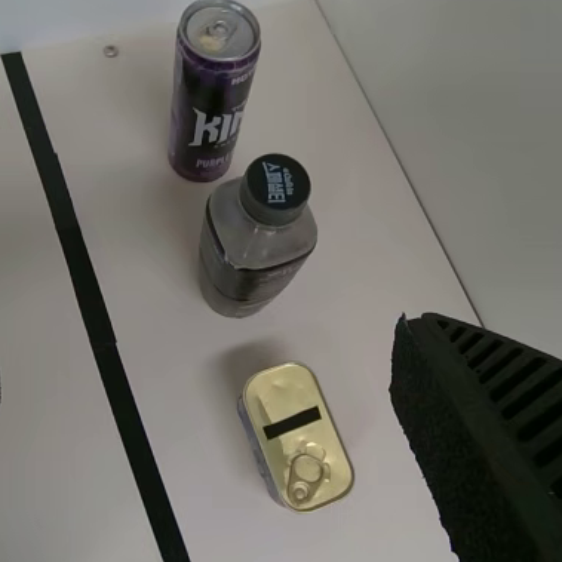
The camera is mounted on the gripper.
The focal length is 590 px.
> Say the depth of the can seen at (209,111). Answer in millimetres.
421
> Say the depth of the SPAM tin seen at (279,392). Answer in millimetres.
416
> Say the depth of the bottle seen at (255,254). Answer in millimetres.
364
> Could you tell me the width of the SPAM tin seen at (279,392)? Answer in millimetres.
59
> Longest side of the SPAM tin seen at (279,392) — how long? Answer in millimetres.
99
